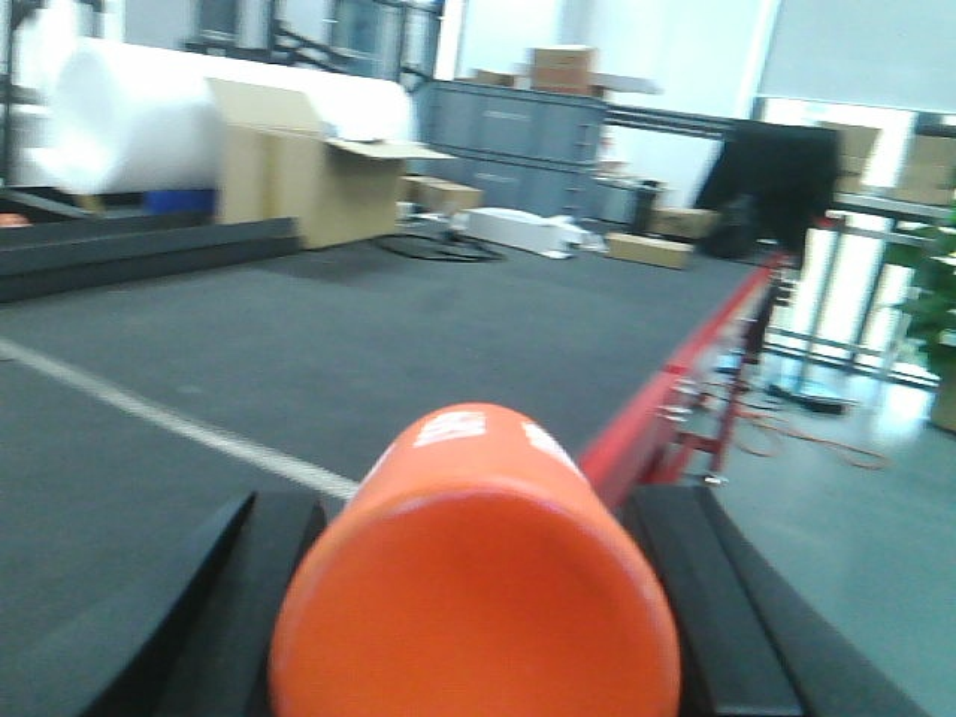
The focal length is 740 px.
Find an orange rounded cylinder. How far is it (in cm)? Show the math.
Location: (478, 553)
Endpoints: (305, 559), (646, 559)
Size in pixels = 646 - 305 = 341 px
Actual size ≈ 4.1 cm
Depth = focal length * actual size / size in pixels = 740 * 4.1 / 341 = 8.9 cm
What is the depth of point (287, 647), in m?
0.086
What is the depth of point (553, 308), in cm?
148.0
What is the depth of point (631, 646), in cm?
8.4
